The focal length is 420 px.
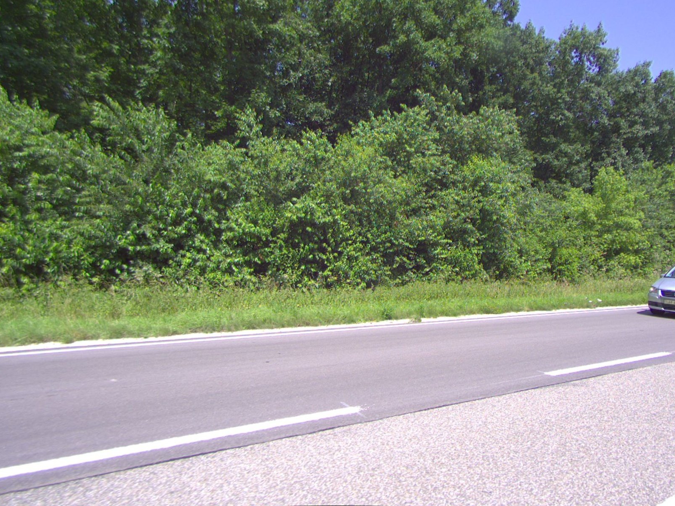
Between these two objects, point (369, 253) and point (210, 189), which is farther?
point (369, 253)

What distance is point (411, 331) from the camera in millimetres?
8097

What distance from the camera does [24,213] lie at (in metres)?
10.3

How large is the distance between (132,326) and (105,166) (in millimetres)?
4735

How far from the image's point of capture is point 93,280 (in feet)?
34.4

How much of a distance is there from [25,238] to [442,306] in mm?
10355

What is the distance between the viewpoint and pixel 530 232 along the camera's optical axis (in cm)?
2077

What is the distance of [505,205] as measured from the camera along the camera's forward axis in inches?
663

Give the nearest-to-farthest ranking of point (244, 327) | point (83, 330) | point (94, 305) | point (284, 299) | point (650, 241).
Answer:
1. point (83, 330)
2. point (244, 327)
3. point (94, 305)
4. point (284, 299)
5. point (650, 241)

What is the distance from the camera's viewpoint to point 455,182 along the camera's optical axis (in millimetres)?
16646

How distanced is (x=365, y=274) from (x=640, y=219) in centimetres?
1875

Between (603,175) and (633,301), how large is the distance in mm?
9704

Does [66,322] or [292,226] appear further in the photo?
[292,226]

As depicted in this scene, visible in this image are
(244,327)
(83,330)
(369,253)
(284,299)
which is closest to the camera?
(83,330)

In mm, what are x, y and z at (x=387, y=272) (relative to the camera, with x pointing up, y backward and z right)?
(-663, -14975, 1825)

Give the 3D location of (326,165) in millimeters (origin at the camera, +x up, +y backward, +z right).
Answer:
(2855, -14218, -386)

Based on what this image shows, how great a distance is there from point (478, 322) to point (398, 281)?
20.8ft

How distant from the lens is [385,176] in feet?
50.0

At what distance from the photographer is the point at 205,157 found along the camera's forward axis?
12.7 metres

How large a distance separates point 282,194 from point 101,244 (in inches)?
230

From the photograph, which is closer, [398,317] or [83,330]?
[83,330]

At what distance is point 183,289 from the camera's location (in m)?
11.0

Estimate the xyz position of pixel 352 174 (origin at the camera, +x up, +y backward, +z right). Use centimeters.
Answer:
(250, -1382, 48)
